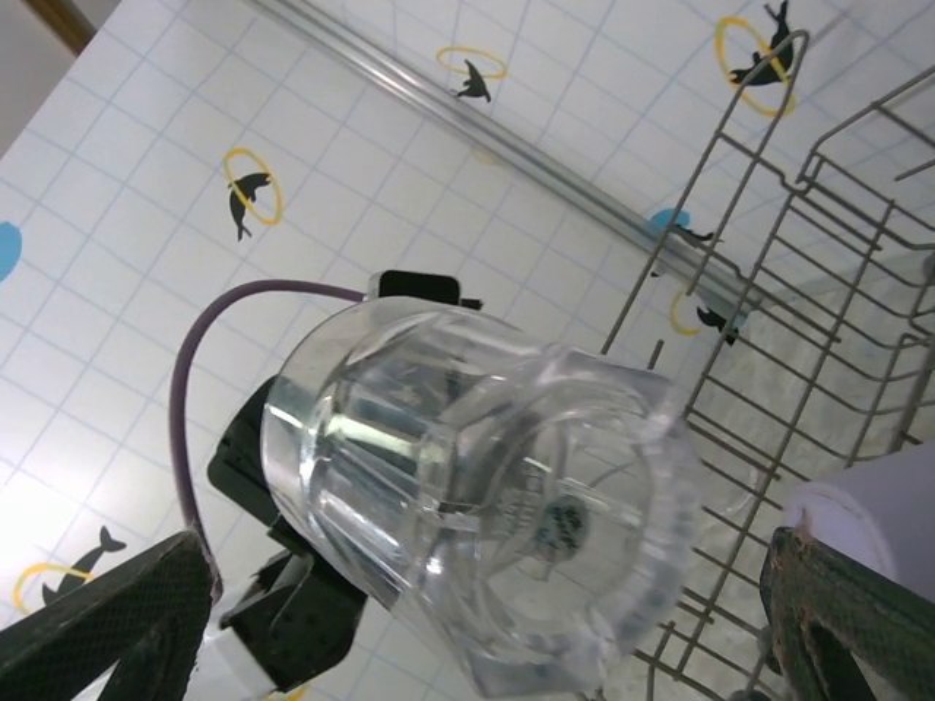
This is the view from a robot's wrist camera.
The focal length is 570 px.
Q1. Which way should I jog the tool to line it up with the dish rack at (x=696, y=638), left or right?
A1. right

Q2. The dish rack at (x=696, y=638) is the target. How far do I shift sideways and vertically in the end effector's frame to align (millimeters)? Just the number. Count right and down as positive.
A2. (153, 286)

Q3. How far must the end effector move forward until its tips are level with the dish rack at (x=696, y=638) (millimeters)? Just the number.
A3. 203

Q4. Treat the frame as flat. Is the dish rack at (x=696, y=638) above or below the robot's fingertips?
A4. below

